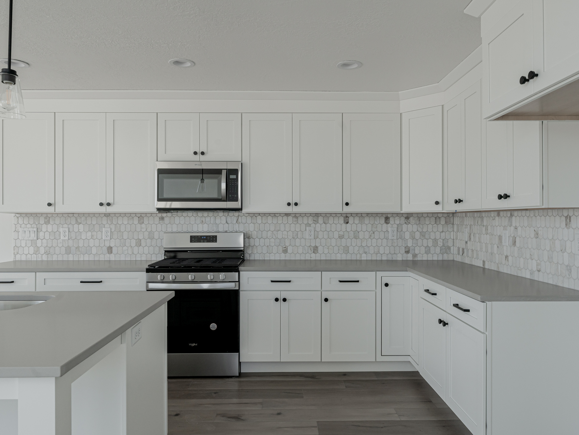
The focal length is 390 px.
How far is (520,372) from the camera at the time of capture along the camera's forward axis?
76.1 inches

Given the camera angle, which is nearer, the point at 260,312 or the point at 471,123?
the point at 471,123

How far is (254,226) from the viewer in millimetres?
3743

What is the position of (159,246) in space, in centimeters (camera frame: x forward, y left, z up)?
(376, 126, -28)

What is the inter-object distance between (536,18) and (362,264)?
2163 millimetres

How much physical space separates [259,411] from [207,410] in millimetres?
354

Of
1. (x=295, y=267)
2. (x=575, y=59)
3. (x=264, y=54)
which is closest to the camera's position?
(x=575, y=59)

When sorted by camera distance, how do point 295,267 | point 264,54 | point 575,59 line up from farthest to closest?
point 295,267
point 264,54
point 575,59

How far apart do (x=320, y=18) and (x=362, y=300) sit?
2.13 m

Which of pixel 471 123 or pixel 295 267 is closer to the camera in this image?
pixel 471 123

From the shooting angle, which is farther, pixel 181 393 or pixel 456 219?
pixel 456 219

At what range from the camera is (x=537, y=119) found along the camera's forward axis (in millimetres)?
1944

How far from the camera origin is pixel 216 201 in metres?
3.42

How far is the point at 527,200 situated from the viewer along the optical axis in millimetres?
2030

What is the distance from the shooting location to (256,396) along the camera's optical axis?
2.85 metres

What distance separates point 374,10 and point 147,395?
2202 mm

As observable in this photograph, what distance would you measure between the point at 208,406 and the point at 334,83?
2612 mm

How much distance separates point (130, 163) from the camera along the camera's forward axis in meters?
3.45

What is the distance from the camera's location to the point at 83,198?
11.4 ft

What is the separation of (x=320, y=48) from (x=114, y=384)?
2.19 m

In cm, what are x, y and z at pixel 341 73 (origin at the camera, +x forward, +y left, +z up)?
(293, -39, 109)

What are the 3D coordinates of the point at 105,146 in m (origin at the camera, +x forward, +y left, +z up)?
(3.45, 1.63, 0.63)

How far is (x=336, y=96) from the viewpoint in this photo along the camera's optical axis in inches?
133
